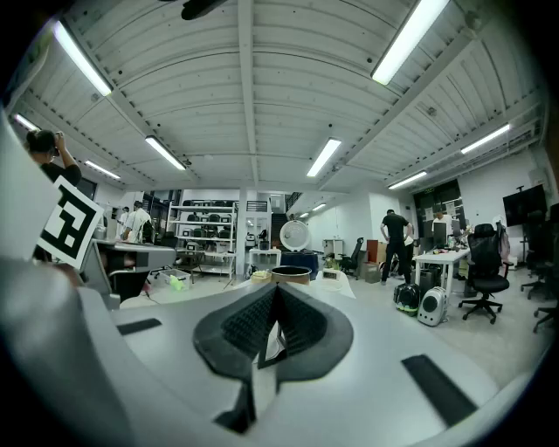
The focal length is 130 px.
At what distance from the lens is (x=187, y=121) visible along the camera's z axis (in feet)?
5.413

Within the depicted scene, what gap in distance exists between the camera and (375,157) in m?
2.496

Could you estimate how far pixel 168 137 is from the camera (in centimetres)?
188.5

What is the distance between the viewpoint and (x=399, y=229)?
2244 mm

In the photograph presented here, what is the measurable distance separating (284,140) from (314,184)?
2.227 metres

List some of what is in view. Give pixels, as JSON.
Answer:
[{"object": "pot", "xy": [291, 275]}]

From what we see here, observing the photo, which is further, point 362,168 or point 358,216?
point 358,216

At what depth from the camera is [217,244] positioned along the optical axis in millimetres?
3297

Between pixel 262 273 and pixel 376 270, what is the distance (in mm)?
3285

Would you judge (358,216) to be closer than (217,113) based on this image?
No

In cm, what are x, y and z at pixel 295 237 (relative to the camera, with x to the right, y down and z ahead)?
(15.5, 16.6, 115.2)

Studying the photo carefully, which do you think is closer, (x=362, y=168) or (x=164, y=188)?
(x=362, y=168)

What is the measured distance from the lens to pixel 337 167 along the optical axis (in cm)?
256.1

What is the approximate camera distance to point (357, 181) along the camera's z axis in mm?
3747

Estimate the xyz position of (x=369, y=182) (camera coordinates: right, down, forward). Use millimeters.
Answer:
(2799, -1105, 3482)

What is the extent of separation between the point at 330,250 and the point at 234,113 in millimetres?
5089

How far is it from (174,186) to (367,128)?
5.452 meters

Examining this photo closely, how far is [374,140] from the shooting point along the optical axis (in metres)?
1.762
